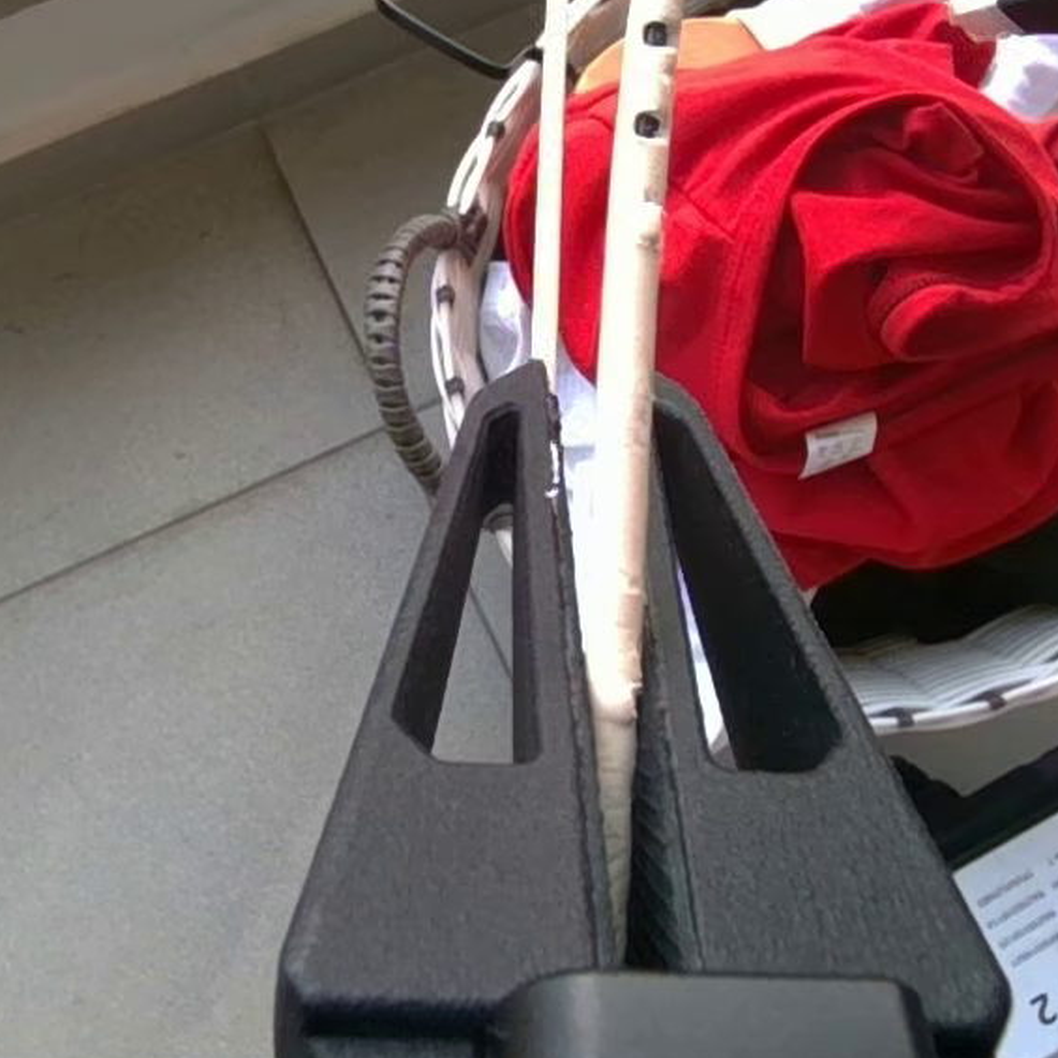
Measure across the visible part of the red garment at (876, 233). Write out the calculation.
True span ~ 22.0 cm
Opposite edges: (812, 38), (981, 551)
Apparent span = sqrt((981 - 812)**2 + (551 - 38)**2) = 540 px
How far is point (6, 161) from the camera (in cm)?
77.9
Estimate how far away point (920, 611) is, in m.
0.565
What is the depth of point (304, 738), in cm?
81.7
